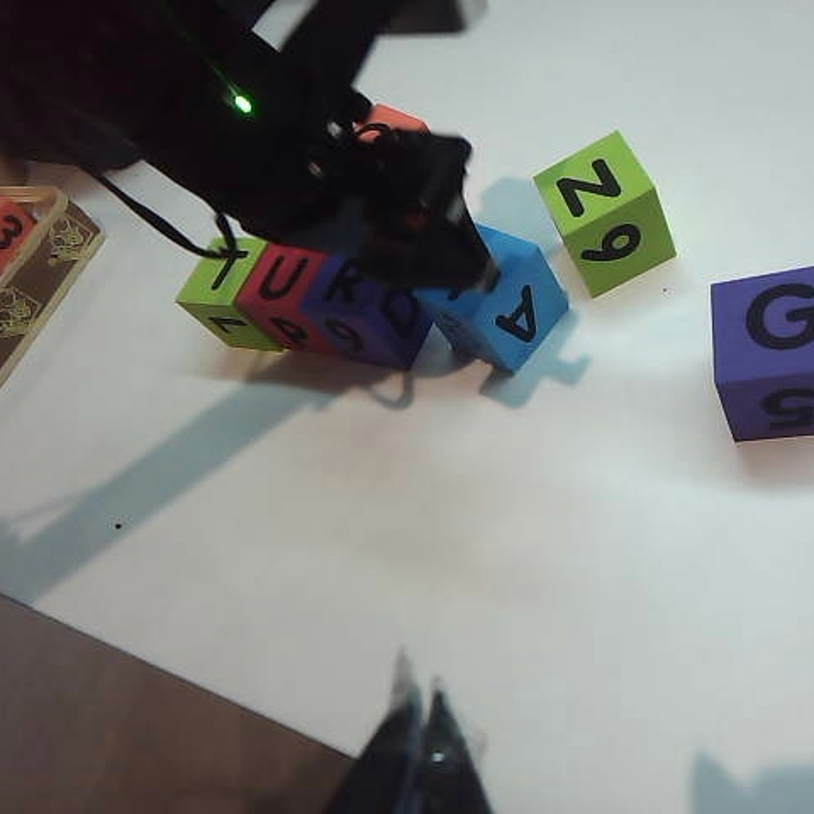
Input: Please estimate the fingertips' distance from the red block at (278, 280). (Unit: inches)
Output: 15.2 inches
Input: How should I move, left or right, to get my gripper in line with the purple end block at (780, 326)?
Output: Right
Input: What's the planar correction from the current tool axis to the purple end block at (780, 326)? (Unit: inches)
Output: 4.6 inches right and 2.0 inches down
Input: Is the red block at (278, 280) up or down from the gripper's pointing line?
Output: Down
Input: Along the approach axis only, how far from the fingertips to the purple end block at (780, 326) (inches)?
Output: 8.4 inches
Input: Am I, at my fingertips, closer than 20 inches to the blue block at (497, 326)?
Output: Yes
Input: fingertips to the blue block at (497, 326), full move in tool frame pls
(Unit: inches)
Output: 0.2 inches right, 3.4 inches down and 11.2 inches forward
